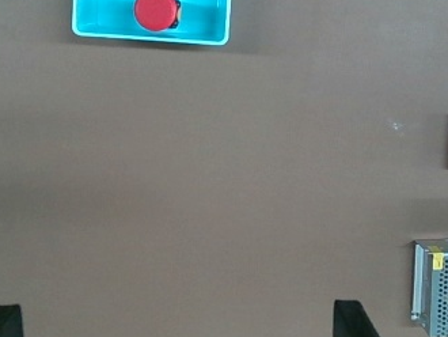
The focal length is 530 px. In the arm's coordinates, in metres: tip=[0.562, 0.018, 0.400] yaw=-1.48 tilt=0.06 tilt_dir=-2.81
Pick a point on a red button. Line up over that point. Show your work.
Red button: at (154, 4)
Spot straight below the gripper: (199, 117)
Offset right in the image ≈ -0.037 m
Offset up in the image ≈ 0.115 m
Image right, in the arm's axes = (cos(yaw), sin(yaw)) = (cos(-1.48), sin(-1.48)) = (0.091, -0.996)
Image up, in the arm's axes = (-sin(yaw), cos(yaw)) = (0.996, 0.091)
Move = offset right * image right + offset up * image up = -0.037 * (0.091, -0.996) + 0.115 * (0.996, 0.091) = (0.111, 0.047) m
Goal = tip + move = (0.562, 0.018) + (0.111, 0.047) = (0.673, 0.065) m
Distance to move = sqrt(0.111^2 + 0.047^2) = 0.121 m
Lined up already (within 0.02 m)? 0.121 >= 0.02, so no
